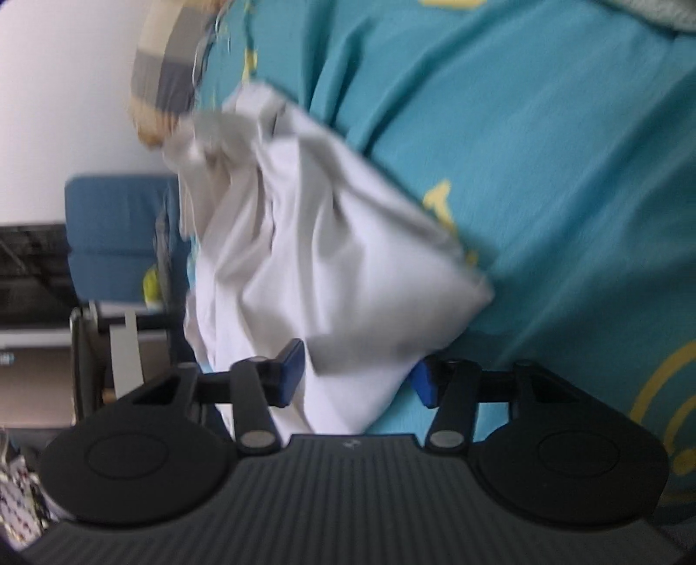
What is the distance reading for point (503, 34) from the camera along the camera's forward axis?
0.392 ft

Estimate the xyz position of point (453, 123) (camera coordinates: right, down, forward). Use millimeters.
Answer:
(50, -73, 145)

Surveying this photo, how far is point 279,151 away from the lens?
18.5 centimetres

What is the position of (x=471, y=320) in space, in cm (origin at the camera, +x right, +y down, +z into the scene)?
(4.7, 2.0, 12.3)

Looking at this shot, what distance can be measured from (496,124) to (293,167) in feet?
0.36

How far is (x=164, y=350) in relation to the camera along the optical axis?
54.92 inches

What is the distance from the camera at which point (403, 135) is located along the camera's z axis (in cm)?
17.0

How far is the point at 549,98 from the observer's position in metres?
0.11

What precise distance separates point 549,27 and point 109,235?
5.289 ft

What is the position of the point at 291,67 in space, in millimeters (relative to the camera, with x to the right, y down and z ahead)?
(-65, -214, 288)

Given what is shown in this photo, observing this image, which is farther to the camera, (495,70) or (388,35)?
(388,35)

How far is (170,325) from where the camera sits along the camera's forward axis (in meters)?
0.86

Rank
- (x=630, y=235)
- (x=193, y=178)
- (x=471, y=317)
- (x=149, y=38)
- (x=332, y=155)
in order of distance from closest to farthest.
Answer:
(x=630, y=235)
(x=471, y=317)
(x=332, y=155)
(x=193, y=178)
(x=149, y=38)

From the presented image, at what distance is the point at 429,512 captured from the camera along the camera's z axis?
0.125ft

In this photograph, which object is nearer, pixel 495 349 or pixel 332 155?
pixel 495 349

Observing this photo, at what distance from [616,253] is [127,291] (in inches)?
70.07

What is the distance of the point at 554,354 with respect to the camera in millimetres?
106

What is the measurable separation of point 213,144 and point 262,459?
8.86 inches

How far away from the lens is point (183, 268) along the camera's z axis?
105.2 centimetres

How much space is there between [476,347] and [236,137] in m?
0.22

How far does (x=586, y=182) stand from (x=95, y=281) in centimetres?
178.5

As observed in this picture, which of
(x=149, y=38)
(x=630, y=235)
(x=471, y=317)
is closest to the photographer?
(x=630, y=235)
